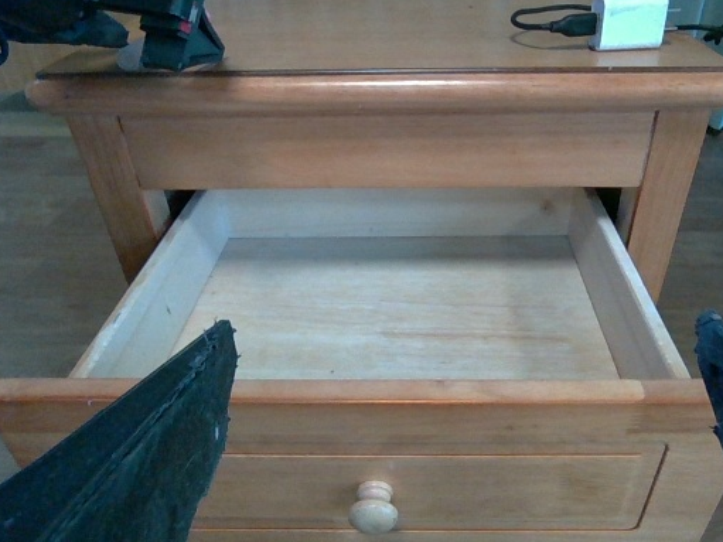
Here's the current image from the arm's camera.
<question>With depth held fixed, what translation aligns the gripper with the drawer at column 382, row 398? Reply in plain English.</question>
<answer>To aim the arm at the drawer at column 382, row 398, jog it 22 millimeters left and 138 millimeters down.</answer>
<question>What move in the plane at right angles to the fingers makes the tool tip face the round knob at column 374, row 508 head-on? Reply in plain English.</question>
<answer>The horizontal and vertical correction to target the round knob at column 374, row 508 is 27 millimeters left and 200 millimeters down.</answer>
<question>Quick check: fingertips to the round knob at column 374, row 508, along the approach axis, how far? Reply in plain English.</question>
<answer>The round knob at column 374, row 508 lies ahead of the gripper tips, along the gripper axis, by 92 millimeters.</answer>
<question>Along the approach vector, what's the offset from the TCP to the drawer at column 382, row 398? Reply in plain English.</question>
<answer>Counting only the direction the gripper points, the drawer at column 382, row 398 is ahead of the jaw tips by 107 millimeters.</answer>
